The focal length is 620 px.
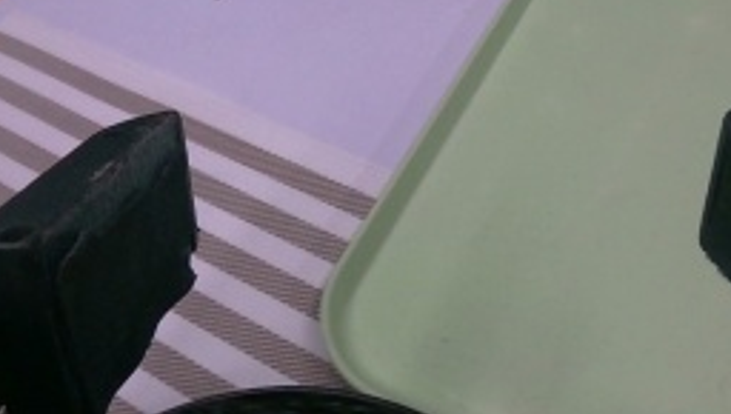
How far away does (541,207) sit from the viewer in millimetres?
250

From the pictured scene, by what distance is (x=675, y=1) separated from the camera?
304mm

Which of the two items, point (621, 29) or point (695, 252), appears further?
point (621, 29)

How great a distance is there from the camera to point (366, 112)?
289 millimetres

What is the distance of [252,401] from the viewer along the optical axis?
0.20 m

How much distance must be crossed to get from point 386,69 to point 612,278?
0.14m

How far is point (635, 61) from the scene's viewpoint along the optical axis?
11.23 inches

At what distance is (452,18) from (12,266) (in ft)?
0.93

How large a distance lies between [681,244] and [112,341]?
221 mm

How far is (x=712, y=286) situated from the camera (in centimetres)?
22.6

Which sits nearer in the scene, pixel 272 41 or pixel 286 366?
pixel 286 366

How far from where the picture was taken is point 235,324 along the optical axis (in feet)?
0.79

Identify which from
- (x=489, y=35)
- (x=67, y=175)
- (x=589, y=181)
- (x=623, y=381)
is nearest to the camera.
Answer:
(x=67, y=175)

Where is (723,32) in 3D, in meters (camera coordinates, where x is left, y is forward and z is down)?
(-0.177, 0.289, -0.086)

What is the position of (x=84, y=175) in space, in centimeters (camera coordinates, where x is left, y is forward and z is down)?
(3.4, 7.7, -0.4)

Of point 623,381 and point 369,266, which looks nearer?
point 623,381

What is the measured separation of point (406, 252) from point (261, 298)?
0.193 feet

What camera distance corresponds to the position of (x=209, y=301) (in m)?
0.25

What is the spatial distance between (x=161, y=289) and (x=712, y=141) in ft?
0.82

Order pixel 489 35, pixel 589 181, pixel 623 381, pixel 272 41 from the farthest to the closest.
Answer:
pixel 272 41 → pixel 489 35 → pixel 589 181 → pixel 623 381

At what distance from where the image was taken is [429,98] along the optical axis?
0.950 ft

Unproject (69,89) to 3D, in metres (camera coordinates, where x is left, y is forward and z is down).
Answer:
(0.147, 0.315, -0.059)

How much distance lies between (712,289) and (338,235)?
14.5cm
